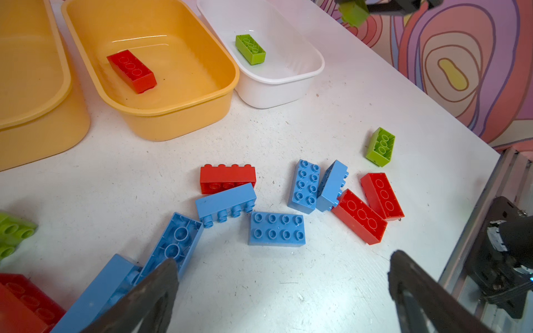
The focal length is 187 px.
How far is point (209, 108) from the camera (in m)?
0.24
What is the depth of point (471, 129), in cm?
50.2
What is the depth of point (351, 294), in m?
0.21
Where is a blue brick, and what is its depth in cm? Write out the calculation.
Position in the image: (276, 229)
Endpoints: (248, 228), (304, 230)
Apparent span = sqrt((304 - 248)**2 + (230 - 228)**2) = 56 px
Physical span ~ 6.5 cm
Depth = focal length * physical span / apparent span = 187 * 6.5 / 56 = 21.7 cm
